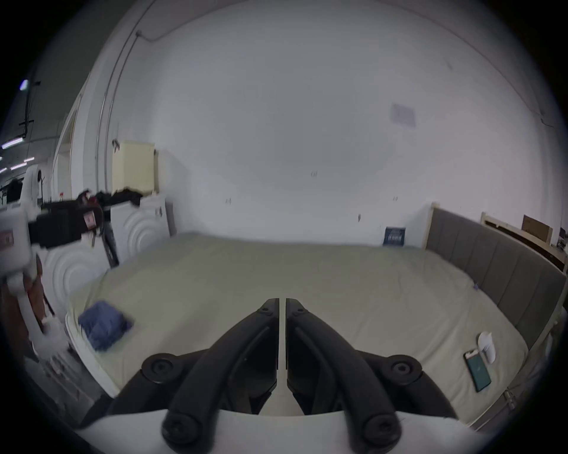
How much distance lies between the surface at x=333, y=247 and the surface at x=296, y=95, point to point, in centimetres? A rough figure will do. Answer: 110 centimetres
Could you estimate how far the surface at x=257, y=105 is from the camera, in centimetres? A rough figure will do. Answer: 101 centimetres
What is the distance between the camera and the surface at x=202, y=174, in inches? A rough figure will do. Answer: 48 inches
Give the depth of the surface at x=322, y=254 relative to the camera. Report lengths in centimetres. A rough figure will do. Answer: 96 centimetres
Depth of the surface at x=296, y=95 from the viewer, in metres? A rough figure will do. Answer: 0.95 metres
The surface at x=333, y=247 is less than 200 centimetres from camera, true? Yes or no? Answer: Yes
